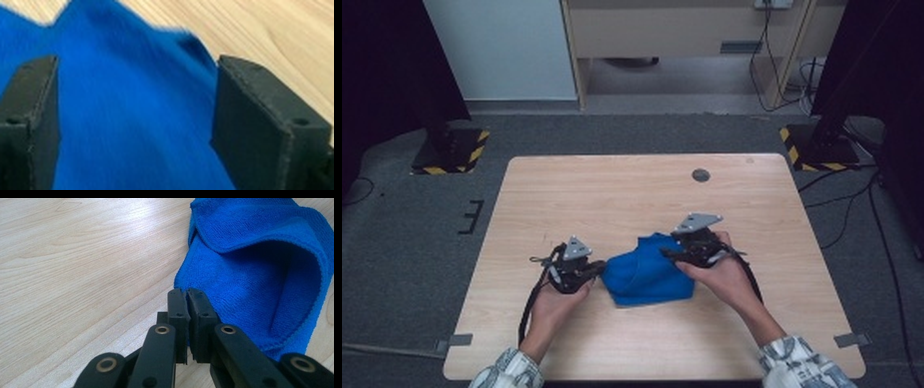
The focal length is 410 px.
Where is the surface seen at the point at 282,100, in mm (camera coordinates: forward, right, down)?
(85, 22, 1)

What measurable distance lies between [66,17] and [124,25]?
29 mm

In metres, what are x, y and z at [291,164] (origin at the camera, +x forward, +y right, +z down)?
(0.077, 0.021, 0.012)

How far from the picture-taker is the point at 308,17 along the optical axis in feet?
0.728

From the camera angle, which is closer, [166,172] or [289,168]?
[289,168]

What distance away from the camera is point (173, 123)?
0.175 m

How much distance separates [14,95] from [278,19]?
0.550 feet

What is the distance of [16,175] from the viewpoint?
7.1cm

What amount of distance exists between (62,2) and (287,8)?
11.8cm

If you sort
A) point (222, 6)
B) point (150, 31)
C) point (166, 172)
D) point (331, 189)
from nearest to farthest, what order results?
point (331, 189) < point (166, 172) < point (150, 31) < point (222, 6)

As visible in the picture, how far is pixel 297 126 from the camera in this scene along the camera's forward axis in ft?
0.248

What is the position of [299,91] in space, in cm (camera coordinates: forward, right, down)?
(19.9, 5.9, -0.2)

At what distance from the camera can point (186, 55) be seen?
0.190m

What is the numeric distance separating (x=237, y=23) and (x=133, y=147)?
0.089 m

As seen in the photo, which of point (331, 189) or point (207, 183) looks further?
point (207, 183)

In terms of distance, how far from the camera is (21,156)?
0.071 metres

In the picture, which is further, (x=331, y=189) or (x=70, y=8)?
(x=70, y=8)

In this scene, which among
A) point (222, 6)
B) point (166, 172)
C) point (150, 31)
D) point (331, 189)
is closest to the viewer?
point (331, 189)

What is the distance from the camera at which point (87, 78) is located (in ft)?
0.585

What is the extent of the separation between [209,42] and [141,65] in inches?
1.50

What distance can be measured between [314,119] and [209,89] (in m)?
0.106

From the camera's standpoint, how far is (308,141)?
0.251 ft

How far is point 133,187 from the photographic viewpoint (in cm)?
15.9
